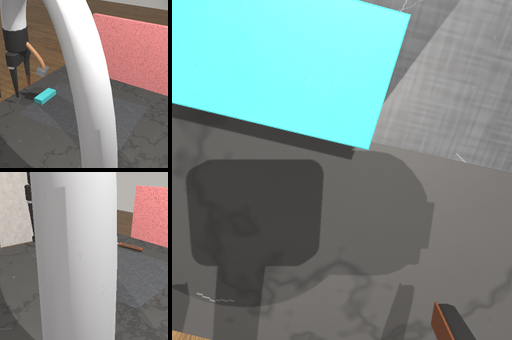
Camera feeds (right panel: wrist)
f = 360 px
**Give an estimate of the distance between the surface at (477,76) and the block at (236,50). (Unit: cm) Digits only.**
6.5

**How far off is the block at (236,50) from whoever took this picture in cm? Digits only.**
8.0

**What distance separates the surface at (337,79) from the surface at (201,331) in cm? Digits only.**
10.8

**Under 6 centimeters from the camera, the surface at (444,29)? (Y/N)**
N

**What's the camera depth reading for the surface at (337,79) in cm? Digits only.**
8.3

